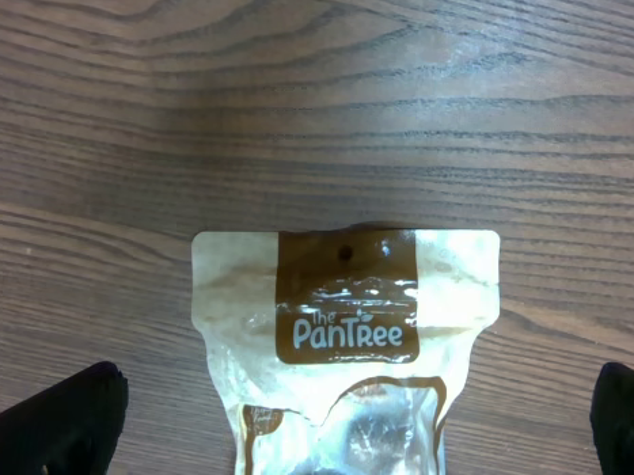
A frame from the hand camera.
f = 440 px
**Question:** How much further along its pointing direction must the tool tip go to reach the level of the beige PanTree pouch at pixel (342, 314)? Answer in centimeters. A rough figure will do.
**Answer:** The beige PanTree pouch at pixel (342, 314) is 10 cm ahead.

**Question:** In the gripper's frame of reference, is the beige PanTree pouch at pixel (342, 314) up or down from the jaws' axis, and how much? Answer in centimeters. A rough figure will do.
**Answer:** In the gripper's frame, the vertical correction needed to align with the beige PanTree pouch at pixel (342, 314) is 6 cm down.

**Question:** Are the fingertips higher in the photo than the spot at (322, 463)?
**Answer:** Yes.

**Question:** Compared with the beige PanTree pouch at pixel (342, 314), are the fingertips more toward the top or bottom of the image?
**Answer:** The fingertips are nearer the bottom of the image than the beige PanTree pouch at pixel (342, 314).

